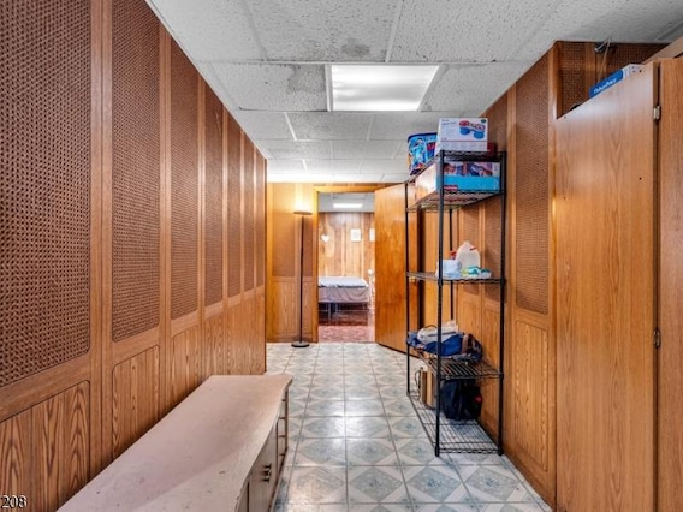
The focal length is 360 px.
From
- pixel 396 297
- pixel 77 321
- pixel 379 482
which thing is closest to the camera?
pixel 77 321

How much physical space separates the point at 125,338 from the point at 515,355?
7.86 feet

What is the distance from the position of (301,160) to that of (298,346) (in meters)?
2.86

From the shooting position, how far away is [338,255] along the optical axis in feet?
35.7

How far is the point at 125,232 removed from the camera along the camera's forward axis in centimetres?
153

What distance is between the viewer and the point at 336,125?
350cm

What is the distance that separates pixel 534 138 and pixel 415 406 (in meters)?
2.53

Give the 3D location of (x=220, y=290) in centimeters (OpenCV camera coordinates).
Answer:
(-92, 26, 275)

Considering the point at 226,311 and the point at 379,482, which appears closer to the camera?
the point at 379,482

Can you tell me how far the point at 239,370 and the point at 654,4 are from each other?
365 cm

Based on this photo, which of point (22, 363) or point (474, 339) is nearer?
point (22, 363)

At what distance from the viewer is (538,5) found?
68.9 inches

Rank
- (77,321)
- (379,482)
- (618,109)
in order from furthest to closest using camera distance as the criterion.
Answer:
1. (379,482)
2. (618,109)
3. (77,321)

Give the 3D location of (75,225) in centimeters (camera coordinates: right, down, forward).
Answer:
(-91, -11, 124)

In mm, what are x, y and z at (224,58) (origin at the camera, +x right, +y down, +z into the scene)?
(-736, -1242, 2254)

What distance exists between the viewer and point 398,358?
502cm

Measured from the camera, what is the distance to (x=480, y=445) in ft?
9.01

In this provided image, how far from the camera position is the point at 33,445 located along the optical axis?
3.48ft

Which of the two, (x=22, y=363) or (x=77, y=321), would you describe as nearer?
(x=22, y=363)

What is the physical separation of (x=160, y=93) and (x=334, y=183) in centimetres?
435

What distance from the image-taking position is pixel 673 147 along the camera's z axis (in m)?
1.33

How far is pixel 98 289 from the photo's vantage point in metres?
1.35

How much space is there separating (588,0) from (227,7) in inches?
69.5
